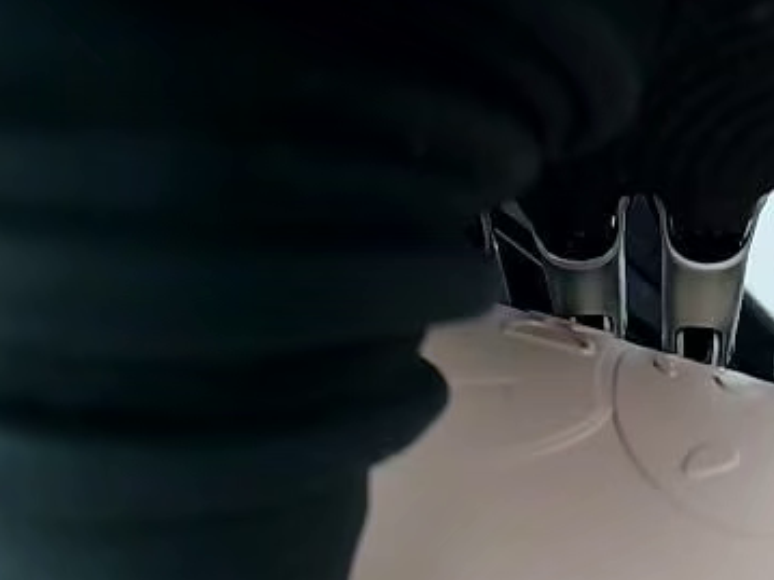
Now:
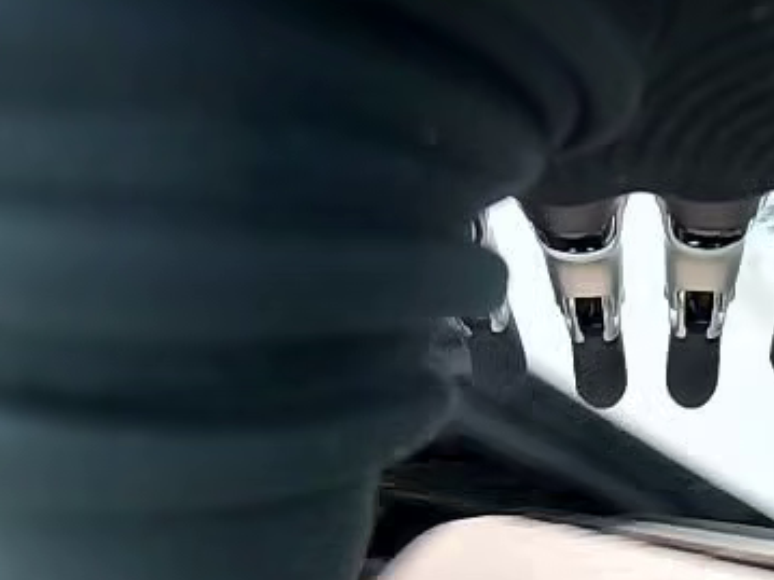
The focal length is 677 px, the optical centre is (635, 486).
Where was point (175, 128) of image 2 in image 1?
on the gripper
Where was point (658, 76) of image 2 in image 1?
on the gripper
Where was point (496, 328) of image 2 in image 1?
hidden
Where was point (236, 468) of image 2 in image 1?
on the gripper
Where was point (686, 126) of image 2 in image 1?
on the gripper
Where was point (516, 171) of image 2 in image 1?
on the gripper
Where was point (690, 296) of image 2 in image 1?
on the gripper
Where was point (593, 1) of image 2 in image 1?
on the gripper
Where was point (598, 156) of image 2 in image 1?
on the gripper
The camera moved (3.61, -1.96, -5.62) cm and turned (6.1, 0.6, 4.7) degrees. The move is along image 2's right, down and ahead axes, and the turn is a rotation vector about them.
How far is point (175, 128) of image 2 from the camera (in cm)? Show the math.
Match in image 1: it moves with the camera, so can't triangulate
Depth by eye ≈ 3.9 cm
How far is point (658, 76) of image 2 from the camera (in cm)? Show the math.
Match in image 1: it moves with the camera, so can't triangulate
Depth by eye ≈ 6.1 cm
